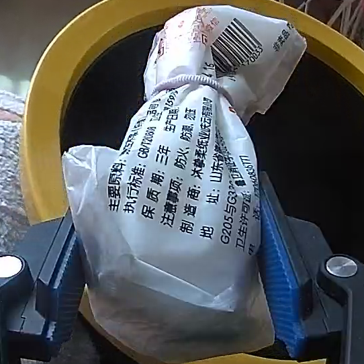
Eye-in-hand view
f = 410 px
**Question:** the depth at pixel (194, 324)?
**Answer:** Maybe 10.1 centimetres.

**Question:** Answer this for the image: pixel (36, 191) closer to the camera than pixel (230, 191)? Reply YES or NO.
**Answer:** NO

**Question:** Depth comparison between pixel (115, 93) and the tied white plastic bag located at (176, 201): which is farther?
**Answer:** Pixel (115, 93) sits farther back.

**Question:** Give me the range from the camera to pixel (311, 19).
**Answer:** I'd estimate 28.8 centimetres.

**Question:** How far from the tied white plastic bag located at (176, 201) is pixel (34, 82)?
**Answer:** About 11.3 centimetres.

**Question:** Do you think pixel (34, 82) or pixel (320, 88) is closer to the camera?
**Answer:** It's pixel (34, 82).

